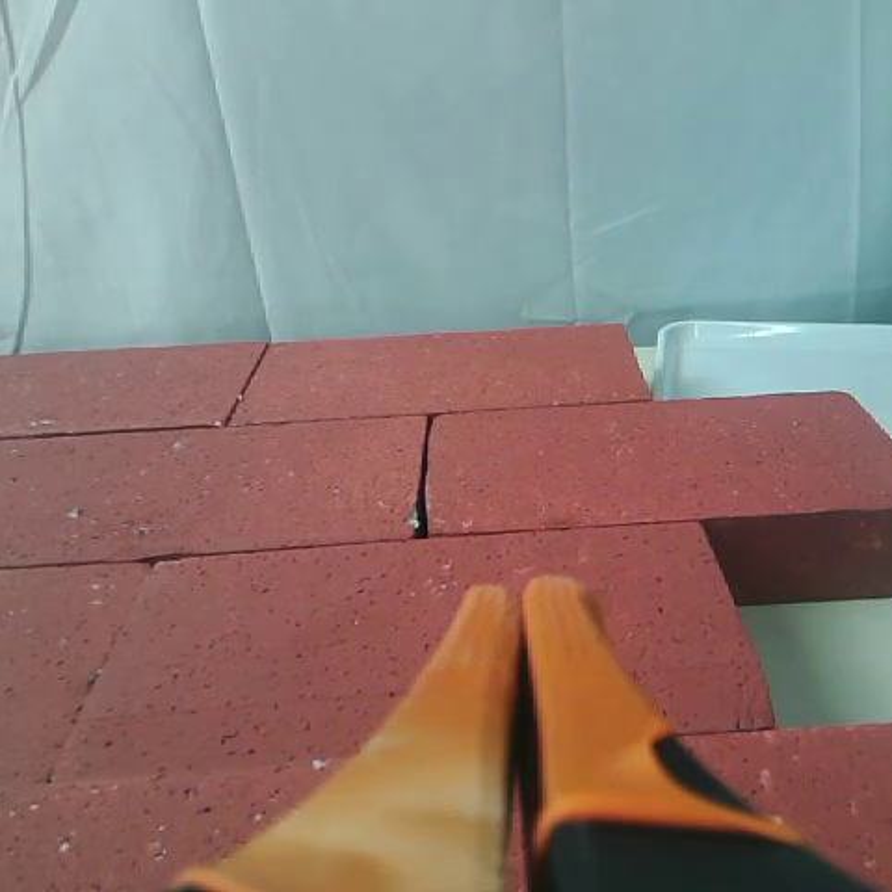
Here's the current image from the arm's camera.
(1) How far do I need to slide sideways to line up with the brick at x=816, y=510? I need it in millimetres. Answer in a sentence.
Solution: Relative to the jaws, the side-to-side position of the brick at x=816, y=510 is 132 millimetres right.
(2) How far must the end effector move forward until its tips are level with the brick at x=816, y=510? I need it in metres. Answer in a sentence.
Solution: Ignoring sideways offset, the brick at x=816, y=510 is ahead of the fingertips along the gripper's pointing direction by 0.269 metres.
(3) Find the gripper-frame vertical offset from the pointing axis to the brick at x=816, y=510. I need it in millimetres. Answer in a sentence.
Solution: The gripper's vertical error to the brick at x=816, y=510, expressed in its own frame, is 116 millimetres down.
